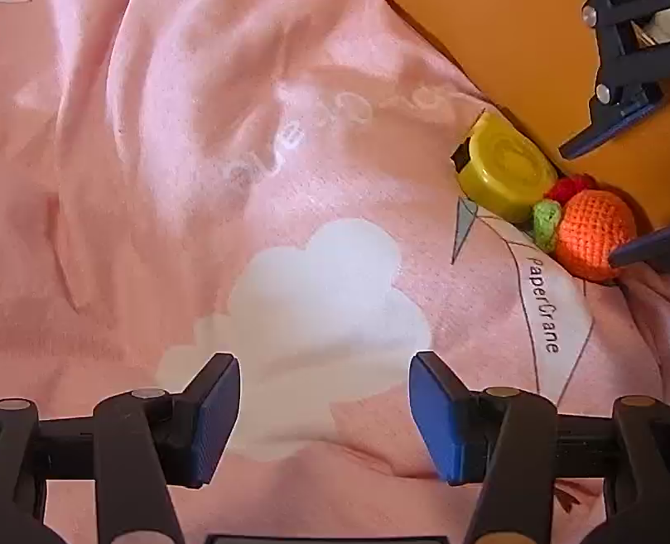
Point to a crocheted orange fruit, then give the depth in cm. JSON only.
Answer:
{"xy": [594, 227], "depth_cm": 25.8}

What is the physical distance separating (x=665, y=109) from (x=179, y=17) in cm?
26.7

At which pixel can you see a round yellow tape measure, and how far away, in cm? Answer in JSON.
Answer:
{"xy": [507, 169], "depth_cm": 29.6}

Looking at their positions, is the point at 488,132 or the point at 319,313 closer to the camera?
the point at 319,313

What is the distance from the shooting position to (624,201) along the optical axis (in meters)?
0.267

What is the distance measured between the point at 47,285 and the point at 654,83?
0.933 feet

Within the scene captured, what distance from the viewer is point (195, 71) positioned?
1.035ft

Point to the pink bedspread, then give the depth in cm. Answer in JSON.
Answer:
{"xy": [60, 98], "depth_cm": 33.8}

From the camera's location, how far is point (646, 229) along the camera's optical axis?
26.7 centimetres

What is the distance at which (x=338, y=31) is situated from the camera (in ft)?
1.120

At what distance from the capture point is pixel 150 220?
31.5cm

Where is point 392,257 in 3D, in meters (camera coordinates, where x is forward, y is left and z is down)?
(0.264, -0.024, -0.006)

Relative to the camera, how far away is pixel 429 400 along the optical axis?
0.430 ft

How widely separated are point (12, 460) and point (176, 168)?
0.815 ft

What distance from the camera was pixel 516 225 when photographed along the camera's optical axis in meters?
0.297

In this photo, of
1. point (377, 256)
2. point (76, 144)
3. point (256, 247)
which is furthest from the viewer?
point (76, 144)

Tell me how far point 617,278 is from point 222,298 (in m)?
0.185

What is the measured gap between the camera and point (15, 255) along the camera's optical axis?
28.2 cm

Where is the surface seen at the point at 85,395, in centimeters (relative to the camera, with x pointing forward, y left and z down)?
(27.9, 11.9, 6.1)

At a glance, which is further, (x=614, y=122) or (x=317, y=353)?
(x=317, y=353)
